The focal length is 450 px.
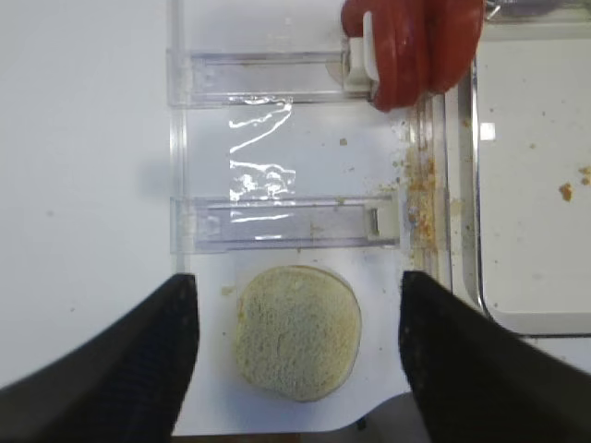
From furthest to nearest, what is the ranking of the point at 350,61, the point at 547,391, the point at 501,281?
the point at 501,281, the point at 350,61, the point at 547,391

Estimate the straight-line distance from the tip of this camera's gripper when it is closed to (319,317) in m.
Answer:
0.18

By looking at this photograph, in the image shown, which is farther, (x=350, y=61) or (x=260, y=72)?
(x=260, y=72)

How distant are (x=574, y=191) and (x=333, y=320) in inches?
7.27

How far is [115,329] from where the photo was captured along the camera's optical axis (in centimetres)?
8.8

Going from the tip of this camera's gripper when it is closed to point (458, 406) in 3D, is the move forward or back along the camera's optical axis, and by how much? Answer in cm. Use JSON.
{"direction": "back", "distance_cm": 3.7}

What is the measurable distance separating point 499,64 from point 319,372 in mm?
239

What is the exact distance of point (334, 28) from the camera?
316 millimetres

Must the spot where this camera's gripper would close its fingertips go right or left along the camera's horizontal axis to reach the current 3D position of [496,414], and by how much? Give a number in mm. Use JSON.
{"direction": "right", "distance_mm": 29}

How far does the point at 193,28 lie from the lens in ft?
1.04

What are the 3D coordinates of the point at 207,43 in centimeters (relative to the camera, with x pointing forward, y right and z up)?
(31.6, -6.2, 10.9)

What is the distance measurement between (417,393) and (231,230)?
0.717 feet

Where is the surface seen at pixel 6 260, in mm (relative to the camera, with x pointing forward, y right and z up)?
(313, -198, -41)

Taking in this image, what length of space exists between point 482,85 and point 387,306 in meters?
0.17

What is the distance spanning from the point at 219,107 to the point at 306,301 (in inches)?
5.71

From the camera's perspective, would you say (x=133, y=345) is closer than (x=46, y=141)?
Yes

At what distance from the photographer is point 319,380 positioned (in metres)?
0.29

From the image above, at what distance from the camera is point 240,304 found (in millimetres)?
298

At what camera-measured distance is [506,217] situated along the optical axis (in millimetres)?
308

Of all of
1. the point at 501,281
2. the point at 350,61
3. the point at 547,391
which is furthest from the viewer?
the point at 501,281

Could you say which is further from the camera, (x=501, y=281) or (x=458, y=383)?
(x=501, y=281)

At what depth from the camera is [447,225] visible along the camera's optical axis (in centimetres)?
31.1

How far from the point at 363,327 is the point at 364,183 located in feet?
0.32

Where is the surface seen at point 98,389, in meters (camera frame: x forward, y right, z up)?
(0.067, -0.029, -0.027)

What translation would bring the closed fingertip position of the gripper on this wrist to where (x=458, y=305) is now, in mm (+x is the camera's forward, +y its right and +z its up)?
(-25, 33, 6)

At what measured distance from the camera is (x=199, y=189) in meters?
0.31

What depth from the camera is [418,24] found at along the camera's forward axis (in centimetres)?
25.7
